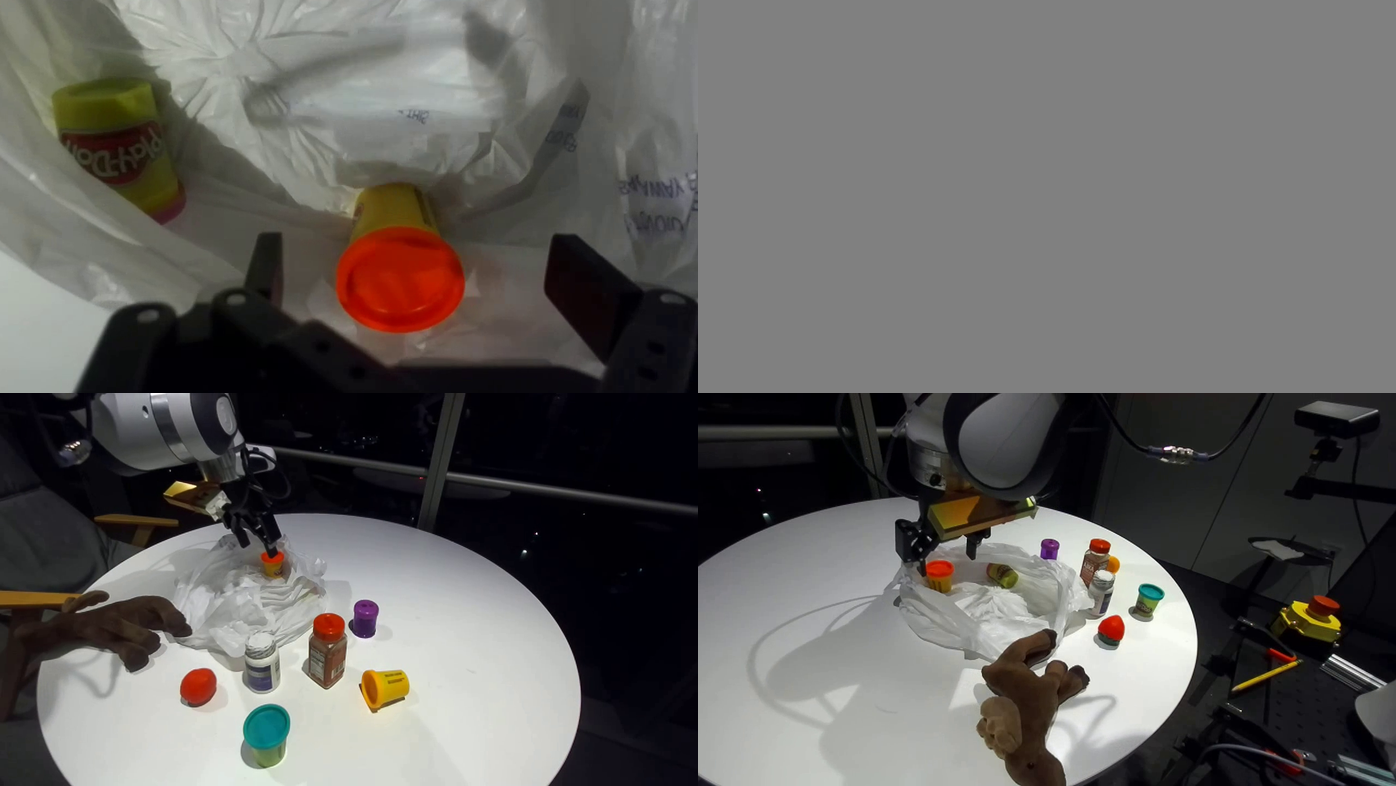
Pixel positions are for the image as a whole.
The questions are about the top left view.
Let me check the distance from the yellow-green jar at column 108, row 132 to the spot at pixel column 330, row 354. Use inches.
5.5 in
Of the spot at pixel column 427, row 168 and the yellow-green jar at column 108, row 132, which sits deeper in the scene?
the spot at pixel column 427, row 168
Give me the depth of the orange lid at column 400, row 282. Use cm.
20.1 cm
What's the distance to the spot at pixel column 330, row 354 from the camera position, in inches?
3.6 in
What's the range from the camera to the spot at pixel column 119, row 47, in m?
0.201 m
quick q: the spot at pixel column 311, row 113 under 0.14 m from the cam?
no
